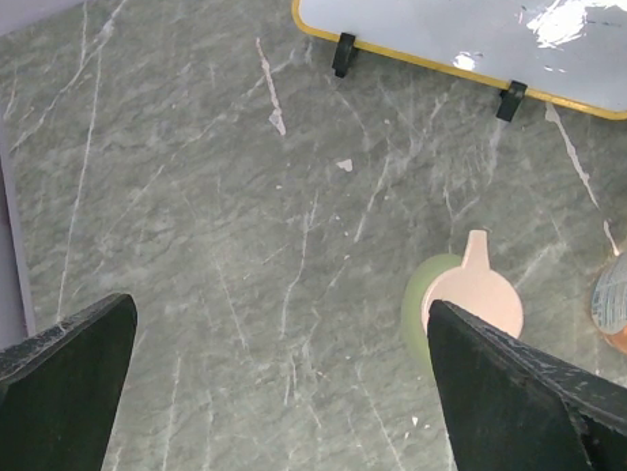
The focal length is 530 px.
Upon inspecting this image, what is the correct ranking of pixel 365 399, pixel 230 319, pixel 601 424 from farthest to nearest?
pixel 230 319
pixel 365 399
pixel 601 424

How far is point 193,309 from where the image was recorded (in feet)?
1.543

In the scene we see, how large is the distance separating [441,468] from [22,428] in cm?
39.4

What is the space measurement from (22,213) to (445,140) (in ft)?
1.350

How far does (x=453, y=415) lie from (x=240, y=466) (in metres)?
0.357

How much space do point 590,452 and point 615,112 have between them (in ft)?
1.402

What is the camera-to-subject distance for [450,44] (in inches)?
17.60

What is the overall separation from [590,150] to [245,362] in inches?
13.33

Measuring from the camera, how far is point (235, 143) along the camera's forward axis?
49.6 centimetres

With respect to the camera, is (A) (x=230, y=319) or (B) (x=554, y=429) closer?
(B) (x=554, y=429)

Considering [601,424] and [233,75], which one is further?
[233,75]

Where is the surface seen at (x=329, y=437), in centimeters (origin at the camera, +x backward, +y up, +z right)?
(-43.3, -16.5, 1.3)

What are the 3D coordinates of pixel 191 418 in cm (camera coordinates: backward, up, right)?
(-45.1, -15.8, -10.6)

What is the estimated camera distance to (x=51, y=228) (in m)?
0.507

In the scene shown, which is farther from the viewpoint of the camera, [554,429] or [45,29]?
[45,29]

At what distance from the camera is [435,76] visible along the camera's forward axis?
0.482 meters

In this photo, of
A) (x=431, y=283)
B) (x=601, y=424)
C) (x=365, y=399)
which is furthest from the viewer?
(x=365, y=399)

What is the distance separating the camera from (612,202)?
0.440 metres

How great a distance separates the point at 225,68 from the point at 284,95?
0.068 metres

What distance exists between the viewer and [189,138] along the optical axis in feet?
1.654

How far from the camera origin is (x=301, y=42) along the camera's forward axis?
508mm

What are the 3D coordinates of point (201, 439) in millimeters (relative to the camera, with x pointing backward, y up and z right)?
(-446, -173, -95)

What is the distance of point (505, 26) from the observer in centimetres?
43.0
